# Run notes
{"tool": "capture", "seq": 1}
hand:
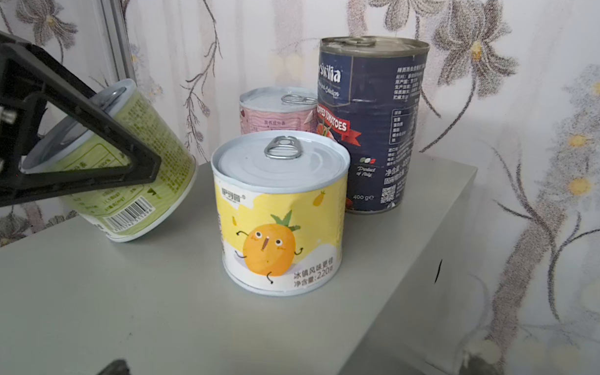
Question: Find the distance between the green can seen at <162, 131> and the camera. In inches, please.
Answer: 8.2 in

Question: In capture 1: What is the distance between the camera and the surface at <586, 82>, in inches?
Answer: 13.5 in

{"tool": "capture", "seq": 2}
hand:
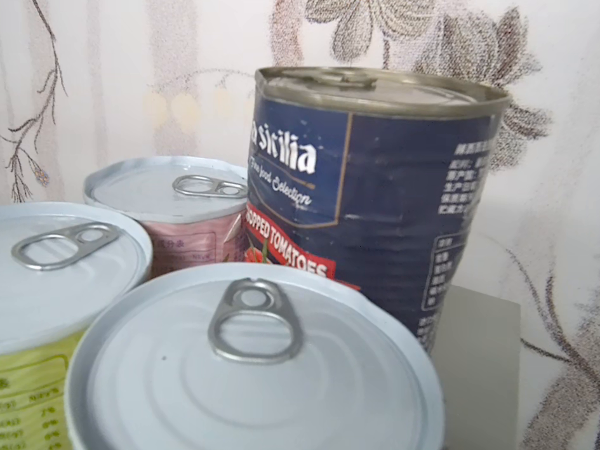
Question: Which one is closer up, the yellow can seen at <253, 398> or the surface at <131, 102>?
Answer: the yellow can seen at <253, 398>

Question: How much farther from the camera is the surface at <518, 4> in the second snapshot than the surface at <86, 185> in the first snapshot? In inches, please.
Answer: 5.5 in

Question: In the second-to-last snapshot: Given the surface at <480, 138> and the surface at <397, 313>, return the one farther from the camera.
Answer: the surface at <480, 138>

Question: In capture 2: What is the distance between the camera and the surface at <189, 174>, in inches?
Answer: 7.5 in

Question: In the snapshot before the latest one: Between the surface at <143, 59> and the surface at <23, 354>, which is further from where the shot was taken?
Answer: the surface at <143, 59>

